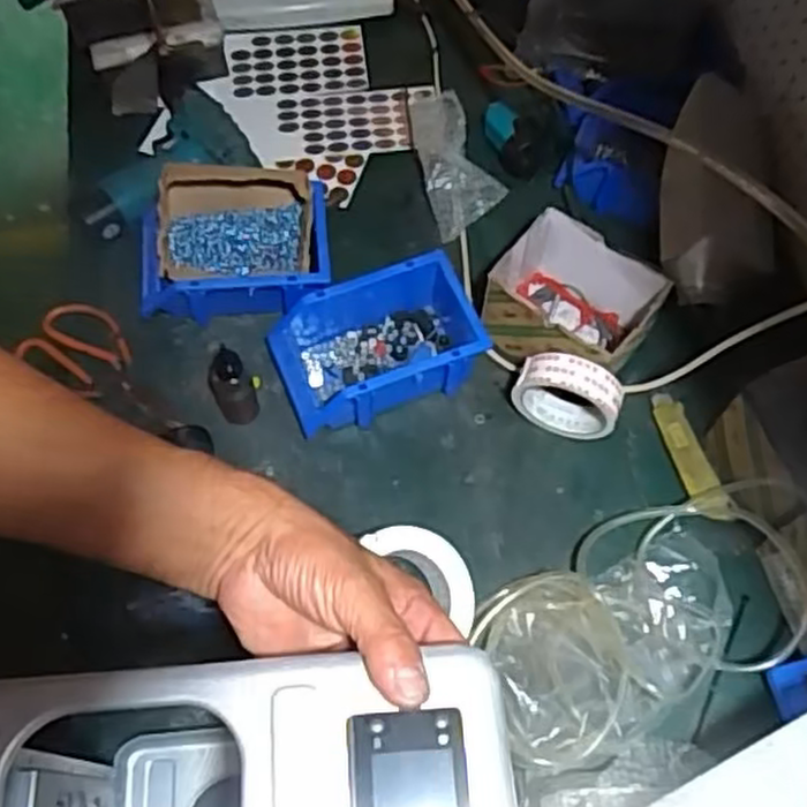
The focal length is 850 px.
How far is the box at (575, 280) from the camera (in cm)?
80.7
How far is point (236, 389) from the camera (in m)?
0.764
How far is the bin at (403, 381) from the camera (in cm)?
79.7
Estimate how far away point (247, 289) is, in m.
0.753
